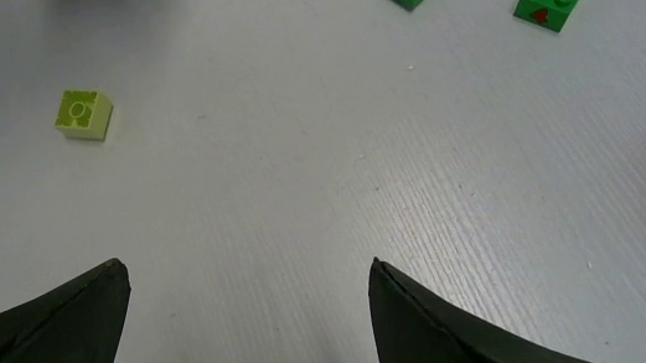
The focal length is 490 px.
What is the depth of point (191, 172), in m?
0.351
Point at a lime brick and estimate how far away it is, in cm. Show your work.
Pixel: (84, 112)
Edges: (60, 108), (108, 120)
Size in pixels = sqrt((108 - 60)^2 + (120 - 108)^2) = 49 px
Real size ≈ 3.8 cm
Distance = focal length * real size / size in pixels = 490 * 3.8 / 49 = 38.0 cm
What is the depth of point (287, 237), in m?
0.323
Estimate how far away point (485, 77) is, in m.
0.320
